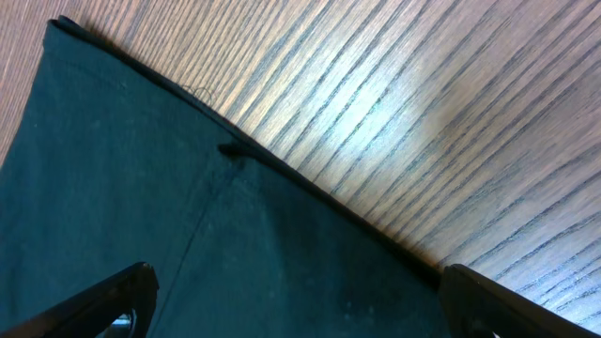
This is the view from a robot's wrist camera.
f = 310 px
How far should you strafe to line up with the dark fabric at (126, 192) in m? Roughly is fine. Use a full sentence.
Answer: The lateral shift required before the jaws line up with the dark fabric at (126, 192) is 0.11m to the left.
